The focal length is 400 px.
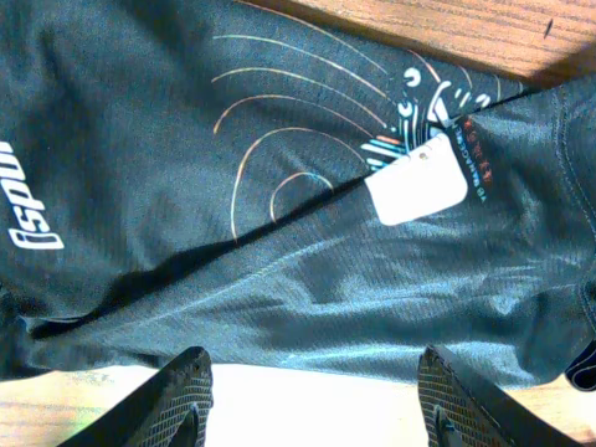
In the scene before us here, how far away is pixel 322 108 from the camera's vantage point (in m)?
0.143

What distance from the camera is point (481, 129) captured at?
15.2 centimetres

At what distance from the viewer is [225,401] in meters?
0.246

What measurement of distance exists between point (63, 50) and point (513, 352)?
235 millimetres

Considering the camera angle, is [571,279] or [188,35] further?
[571,279]

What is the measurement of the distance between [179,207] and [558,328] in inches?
7.84

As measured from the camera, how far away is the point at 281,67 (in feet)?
0.439

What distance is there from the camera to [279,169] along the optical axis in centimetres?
15.2

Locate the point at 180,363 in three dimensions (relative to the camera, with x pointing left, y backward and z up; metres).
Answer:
(0.023, -0.082, -0.028)

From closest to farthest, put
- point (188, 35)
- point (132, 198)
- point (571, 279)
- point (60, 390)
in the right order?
point (188, 35)
point (132, 198)
point (571, 279)
point (60, 390)

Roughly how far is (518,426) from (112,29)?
5.51 inches

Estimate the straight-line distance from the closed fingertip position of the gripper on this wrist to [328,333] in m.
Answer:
0.098

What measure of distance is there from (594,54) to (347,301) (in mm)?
138

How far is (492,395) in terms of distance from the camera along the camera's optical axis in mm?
69

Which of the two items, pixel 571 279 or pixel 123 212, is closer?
pixel 123 212

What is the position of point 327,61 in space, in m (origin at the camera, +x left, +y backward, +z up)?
(-0.010, -0.134, 0.054)

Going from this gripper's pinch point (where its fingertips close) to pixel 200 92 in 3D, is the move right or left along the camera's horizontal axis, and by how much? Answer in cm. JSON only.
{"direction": "left", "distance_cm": 3.6}

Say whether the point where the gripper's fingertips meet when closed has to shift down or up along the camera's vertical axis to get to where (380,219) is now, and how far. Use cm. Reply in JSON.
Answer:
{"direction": "up", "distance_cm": 3.5}

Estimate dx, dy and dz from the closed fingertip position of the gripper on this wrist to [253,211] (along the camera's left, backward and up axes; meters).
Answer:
(0.020, -0.064, 0.038)

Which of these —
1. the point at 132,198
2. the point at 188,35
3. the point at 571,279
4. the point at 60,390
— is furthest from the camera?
the point at 60,390

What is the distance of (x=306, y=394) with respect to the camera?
0.255m

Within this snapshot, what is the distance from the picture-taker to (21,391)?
0.695ft

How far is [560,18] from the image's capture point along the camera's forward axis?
0.138 m

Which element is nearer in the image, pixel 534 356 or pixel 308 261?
pixel 308 261

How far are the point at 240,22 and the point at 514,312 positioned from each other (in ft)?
0.603

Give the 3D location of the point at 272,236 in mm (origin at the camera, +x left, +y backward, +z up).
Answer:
(10, -160, -5)
